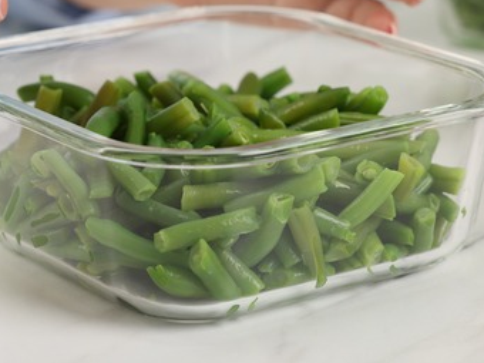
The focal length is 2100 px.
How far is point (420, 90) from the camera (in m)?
0.862
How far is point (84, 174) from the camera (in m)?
0.748
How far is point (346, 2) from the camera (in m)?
0.968
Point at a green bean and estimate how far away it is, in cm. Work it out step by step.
Pixel: (285, 185)
Opposite edges: (225, 205), (325, 181)
Span in the image = √((325 - 225)² + (205 - 181)²) = 103 px
Physical span ≈ 3.6 cm
Distance from the camera = focal length · physical span / span in the image = 2100 · 3.6 / 103 = 73.4 cm
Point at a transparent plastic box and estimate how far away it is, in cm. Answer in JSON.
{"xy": [228, 182], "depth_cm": 73.8}
